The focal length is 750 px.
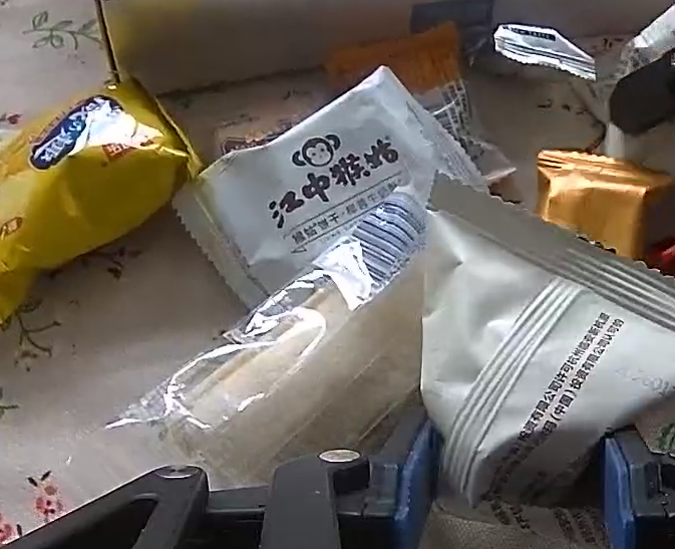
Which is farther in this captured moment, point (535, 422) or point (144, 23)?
point (144, 23)

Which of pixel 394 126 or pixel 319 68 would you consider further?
pixel 319 68

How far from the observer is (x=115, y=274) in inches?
8.96

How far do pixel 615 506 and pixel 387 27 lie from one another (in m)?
0.203

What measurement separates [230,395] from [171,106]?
0.136 m

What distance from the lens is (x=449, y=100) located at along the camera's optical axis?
0.243 metres

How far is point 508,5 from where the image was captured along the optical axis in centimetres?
26.1

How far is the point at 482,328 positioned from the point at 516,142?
128 mm

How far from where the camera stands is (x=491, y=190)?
9.25 inches

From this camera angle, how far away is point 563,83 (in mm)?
267

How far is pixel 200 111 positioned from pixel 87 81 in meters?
0.052

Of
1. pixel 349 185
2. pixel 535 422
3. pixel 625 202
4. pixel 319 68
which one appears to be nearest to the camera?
pixel 535 422

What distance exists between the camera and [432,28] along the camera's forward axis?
0.263 metres

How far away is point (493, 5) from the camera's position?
0.855 ft

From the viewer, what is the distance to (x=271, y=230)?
0.209 m

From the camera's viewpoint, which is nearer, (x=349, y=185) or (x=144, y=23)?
(x=349, y=185)

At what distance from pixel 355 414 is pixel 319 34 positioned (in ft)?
0.469

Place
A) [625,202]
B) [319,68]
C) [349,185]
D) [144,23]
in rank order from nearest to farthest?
[625,202] → [349,185] → [144,23] → [319,68]

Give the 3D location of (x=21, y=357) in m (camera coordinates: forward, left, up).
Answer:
(0.212, 0.097, -0.025)

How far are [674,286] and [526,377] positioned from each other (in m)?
0.034

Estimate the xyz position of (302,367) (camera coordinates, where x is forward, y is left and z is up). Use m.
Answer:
(0.176, 0.009, -0.022)

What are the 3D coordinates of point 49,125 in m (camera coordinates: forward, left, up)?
(0.226, 0.095, 0.045)

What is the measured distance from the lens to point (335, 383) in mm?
178
